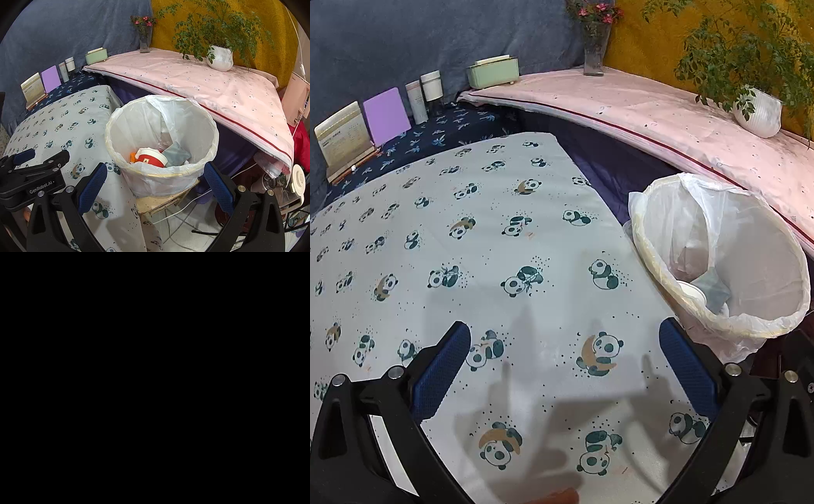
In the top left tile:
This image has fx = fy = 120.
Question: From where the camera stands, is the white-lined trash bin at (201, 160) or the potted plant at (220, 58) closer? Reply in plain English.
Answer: Between the white-lined trash bin at (201, 160) and the potted plant at (220, 58), the one more in the foreground is the white-lined trash bin.

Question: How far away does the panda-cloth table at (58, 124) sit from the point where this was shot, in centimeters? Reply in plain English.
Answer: Along the camera's viewing axis, the panda-cloth table at (58, 124) is 30.1 centimeters out.

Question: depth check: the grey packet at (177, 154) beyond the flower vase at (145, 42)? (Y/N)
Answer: N

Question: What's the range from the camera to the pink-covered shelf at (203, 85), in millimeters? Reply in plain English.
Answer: The depth of the pink-covered shelf at (203, 85) is 363 millimeters.

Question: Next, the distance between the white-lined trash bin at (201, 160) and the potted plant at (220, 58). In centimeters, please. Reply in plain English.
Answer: The real-world distance between the white-lined trash bin at (201, 160) and the potted plant at (220, 58) is approximately 56.7 centimeters.

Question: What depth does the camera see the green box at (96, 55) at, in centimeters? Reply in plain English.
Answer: The estimated depth of the green box at (96, 55) from the camera is 76.1 centimeters.

